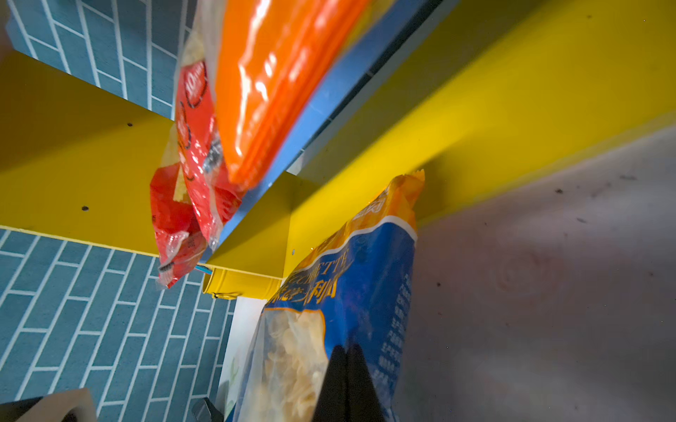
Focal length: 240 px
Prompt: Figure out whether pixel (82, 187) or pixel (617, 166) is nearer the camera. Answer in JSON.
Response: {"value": "pixel (617, 166)"}

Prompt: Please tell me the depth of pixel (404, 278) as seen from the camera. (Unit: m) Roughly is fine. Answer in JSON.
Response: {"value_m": 0.12}

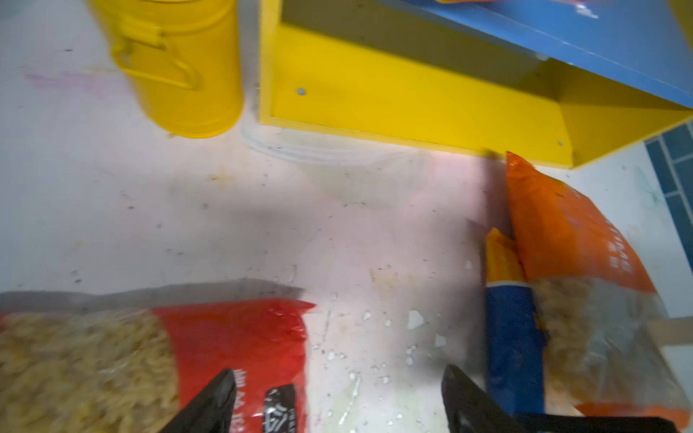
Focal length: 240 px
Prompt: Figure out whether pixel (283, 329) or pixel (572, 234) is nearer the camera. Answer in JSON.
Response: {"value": "pixel (283, 329)"}

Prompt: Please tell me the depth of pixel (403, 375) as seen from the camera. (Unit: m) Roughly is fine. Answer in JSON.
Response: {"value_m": 0.24}

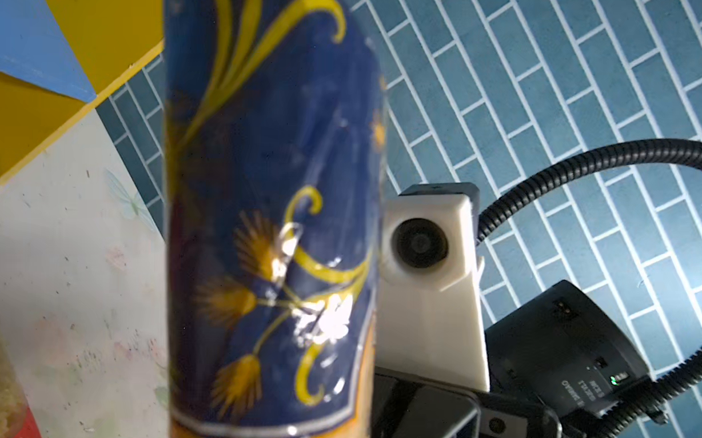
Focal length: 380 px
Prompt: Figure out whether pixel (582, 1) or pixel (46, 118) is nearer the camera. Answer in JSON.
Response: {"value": "pixel (46, 118)"}

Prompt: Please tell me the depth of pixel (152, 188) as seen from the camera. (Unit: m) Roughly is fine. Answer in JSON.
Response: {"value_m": 0.67}

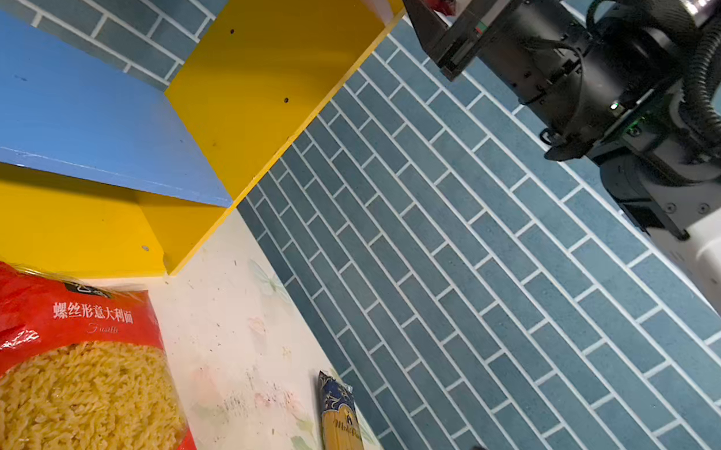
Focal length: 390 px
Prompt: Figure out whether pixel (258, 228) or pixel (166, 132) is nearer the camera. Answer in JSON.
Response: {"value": "pixel (166, 132)"}

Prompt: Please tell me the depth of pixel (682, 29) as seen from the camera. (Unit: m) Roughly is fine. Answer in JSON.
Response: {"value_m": 0.27}

